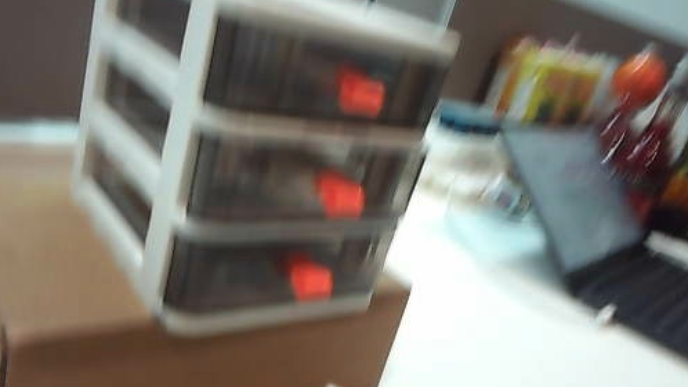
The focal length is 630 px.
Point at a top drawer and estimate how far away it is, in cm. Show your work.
Location: (268, 71)
Edges: (317, 118), (332, 44)
Span in the image = sqrt((332 - 317)**2 + (118 - 44)**2) = 76 px
Real span ~ 3.4 cm
Distance = focal length * real span / span in the image = 630 * 3.4 / 76 = 28.2 cm
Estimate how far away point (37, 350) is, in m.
0.267
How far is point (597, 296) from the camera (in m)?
0.691
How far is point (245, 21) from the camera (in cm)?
25.6
